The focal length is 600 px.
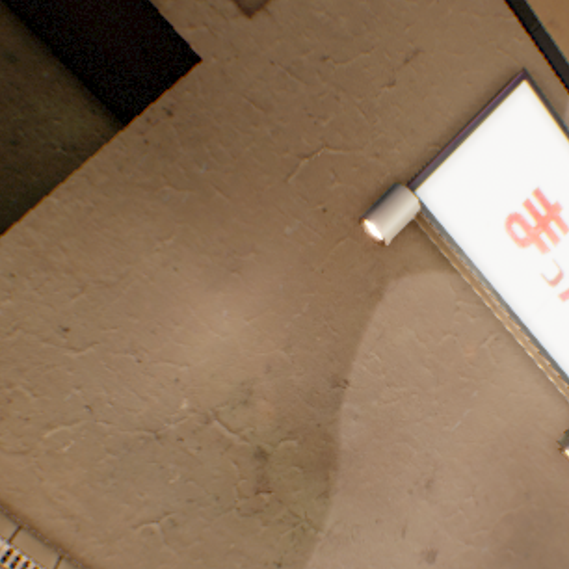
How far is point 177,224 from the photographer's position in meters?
4.72

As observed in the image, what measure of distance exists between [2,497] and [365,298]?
9.93 ft

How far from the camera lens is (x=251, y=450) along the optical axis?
4680 millimetres

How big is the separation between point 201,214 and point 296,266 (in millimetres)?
798

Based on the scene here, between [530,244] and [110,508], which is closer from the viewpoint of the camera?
[110,508]

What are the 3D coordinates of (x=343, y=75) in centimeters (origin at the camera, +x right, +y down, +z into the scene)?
(51, -162, 502)

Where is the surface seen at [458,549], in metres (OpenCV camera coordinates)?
(1.56, 2.39, 4.92)

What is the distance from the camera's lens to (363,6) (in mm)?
5092

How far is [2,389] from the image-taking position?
14.6 ft

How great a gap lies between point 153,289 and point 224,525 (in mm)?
1896

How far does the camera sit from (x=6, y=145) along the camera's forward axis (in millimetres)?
8883

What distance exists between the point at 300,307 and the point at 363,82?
1.88 m

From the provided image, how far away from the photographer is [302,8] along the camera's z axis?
5001 millimetres

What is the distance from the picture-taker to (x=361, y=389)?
16.0ft

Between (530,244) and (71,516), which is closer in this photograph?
(71,516)

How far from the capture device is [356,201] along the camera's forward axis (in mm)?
4971

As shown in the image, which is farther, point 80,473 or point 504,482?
point 504,482

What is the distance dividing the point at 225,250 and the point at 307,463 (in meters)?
1.81

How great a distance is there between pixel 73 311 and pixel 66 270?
0.95ft

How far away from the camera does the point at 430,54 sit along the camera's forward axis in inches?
203

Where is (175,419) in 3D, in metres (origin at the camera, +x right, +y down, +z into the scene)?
(-0.80, 1.04, 4.61)
